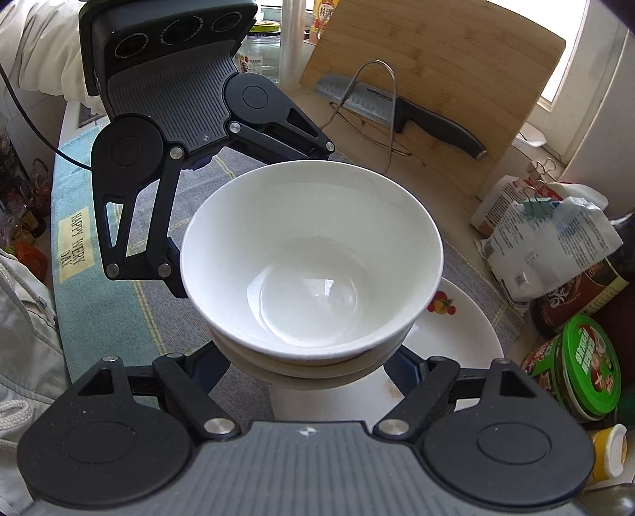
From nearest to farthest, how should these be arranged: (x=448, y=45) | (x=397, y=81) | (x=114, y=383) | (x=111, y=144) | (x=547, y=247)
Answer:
(x=114, y=383) < (x=111, y=144) < (x=547, y=247) < (x=448, y=45) < (x=397, y=81)

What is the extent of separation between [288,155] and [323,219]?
0.040 metres

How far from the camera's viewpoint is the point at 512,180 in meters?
0.284

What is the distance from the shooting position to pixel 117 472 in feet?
0.119

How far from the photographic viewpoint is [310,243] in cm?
14.7

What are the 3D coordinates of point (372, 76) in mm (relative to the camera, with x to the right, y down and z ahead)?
(91, -272, 339)

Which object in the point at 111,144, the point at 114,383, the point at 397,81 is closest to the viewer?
the point at 114,383

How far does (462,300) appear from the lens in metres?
0.224

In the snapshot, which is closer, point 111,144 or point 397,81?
point 111,144

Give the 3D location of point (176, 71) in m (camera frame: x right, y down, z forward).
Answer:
(-0.068, -0.104, 0.116)

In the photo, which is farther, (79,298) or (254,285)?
(79,298)

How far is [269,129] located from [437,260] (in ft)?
0.388

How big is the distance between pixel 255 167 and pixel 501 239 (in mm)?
319

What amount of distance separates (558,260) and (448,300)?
0.437 ft

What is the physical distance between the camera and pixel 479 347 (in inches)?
7.74

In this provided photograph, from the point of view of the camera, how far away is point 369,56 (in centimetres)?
33.6

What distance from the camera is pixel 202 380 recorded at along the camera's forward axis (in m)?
0.099

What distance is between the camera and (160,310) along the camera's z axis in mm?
248

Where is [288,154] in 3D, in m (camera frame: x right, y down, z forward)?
(-0.010, -0.063, 0.149)

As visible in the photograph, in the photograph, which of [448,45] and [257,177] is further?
[448,45]

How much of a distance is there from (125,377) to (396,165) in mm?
426

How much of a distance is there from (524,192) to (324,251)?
295 millimetres

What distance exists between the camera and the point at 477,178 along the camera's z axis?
11.14 inches
